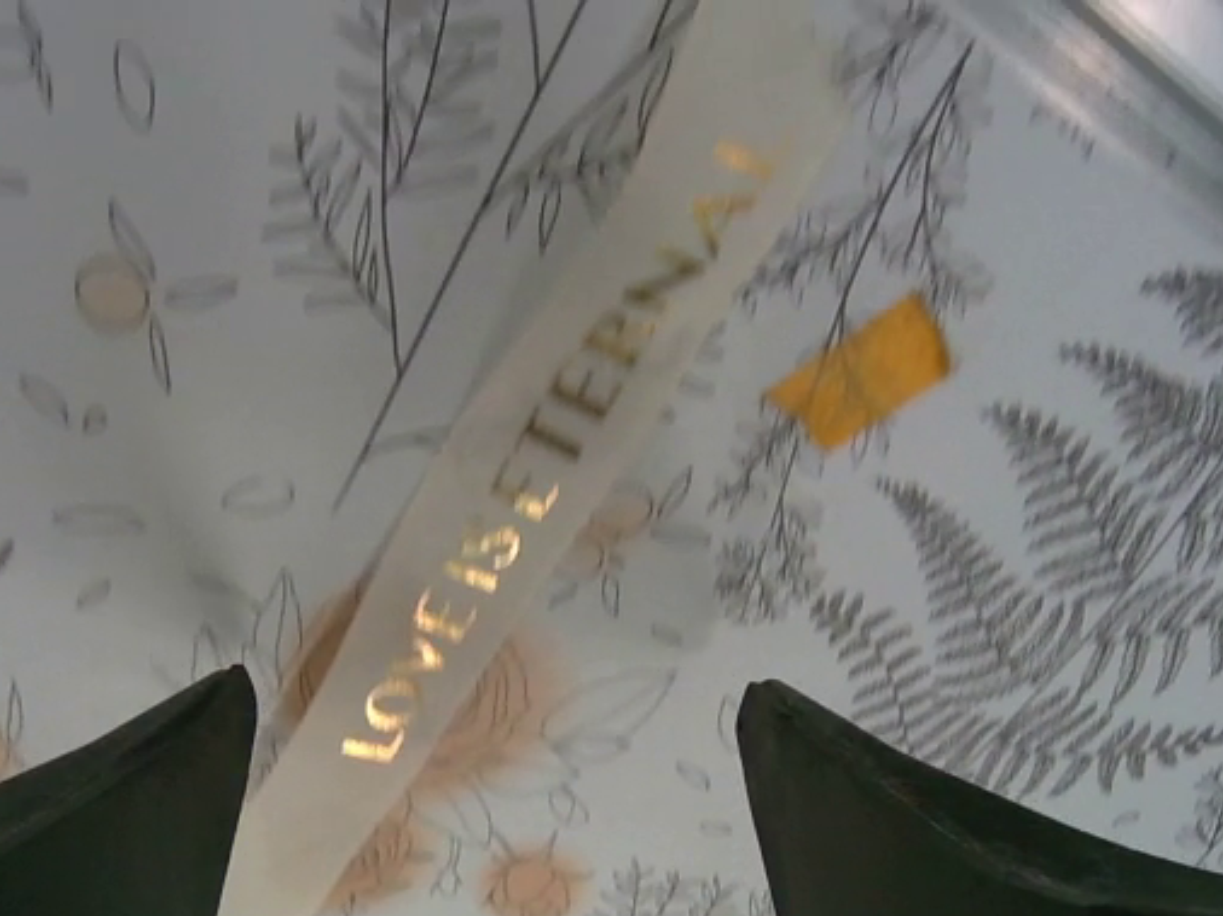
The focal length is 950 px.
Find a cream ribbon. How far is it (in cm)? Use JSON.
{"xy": [750, 114], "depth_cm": 11.6}
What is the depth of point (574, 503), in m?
0.14
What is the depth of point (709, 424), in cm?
13.9
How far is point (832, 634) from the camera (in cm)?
16.1
